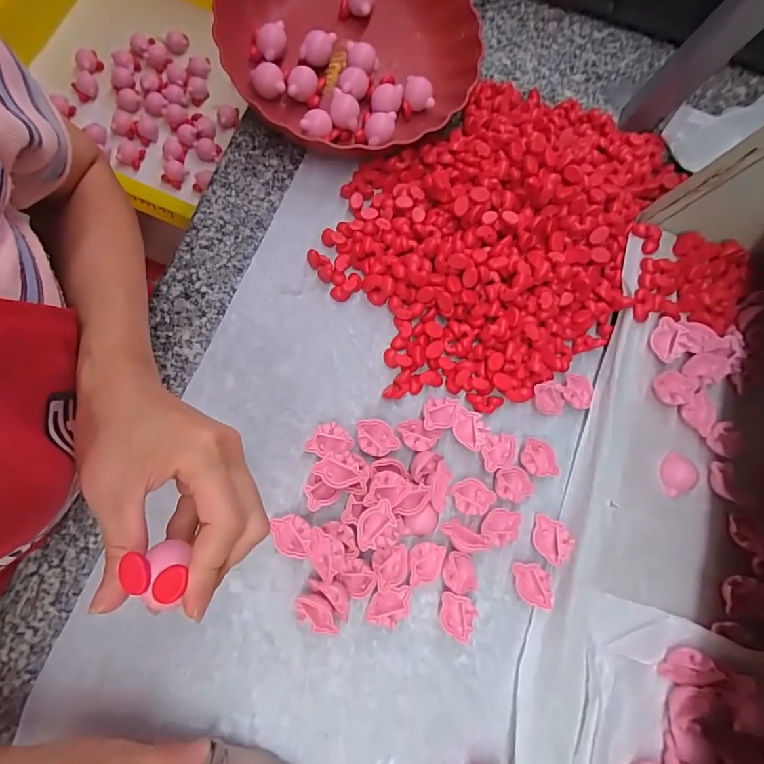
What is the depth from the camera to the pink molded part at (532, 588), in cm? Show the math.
Edges: (534, 563), (535, 608)
Physical span across the line of sight ≈ 3.5 cm
Span in the image = √((535 − 534)² + (608 − 563)²) = 45 px
Focal length ≈ 450 px
Depth = focal length × physical span / span in the image = 450 × 3.5 / 45 = 35.0 cm
